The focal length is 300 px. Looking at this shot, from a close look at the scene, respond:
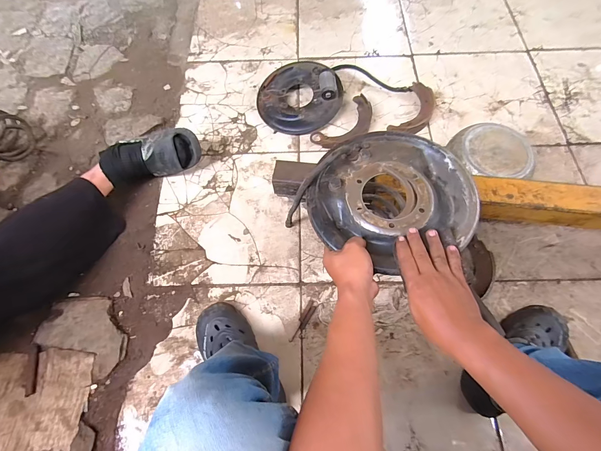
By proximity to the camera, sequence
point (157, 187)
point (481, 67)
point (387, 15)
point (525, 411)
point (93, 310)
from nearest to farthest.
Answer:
point (525, 411)
point (93, 310)
point (157, 187)
point (481, 67)
point (387, 15)

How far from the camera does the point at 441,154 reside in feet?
1.73

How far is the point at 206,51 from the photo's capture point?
42.55 inches

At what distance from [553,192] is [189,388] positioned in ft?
2.55

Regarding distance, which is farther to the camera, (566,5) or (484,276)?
(566,5)

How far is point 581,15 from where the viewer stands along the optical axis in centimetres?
110.1

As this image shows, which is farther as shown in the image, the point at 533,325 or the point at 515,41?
the point at 515,41

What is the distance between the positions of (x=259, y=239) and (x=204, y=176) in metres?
0.27

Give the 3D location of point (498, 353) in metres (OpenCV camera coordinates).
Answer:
(0.208, 0.134, 0.316)

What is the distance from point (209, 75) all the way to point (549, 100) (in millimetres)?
1114

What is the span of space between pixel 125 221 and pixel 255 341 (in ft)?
1.61

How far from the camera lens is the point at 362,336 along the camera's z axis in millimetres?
352

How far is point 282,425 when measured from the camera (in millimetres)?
290

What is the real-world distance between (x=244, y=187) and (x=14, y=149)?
0.73m

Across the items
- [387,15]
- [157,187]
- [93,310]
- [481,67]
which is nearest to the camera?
[93,310]

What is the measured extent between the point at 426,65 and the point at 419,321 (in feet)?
3.22

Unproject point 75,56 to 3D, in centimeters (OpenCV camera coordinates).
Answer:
(-82.6, -62.1, 110.4)

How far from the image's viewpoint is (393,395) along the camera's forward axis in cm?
65.1

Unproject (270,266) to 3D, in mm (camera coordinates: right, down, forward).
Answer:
(-78, 105, 781)

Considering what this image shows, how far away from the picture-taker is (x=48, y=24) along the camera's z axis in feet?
3.85

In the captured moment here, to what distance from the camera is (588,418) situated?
251 millimetres

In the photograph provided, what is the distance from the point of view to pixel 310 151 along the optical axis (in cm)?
90.8

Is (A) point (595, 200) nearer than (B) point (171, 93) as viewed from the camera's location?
Yes
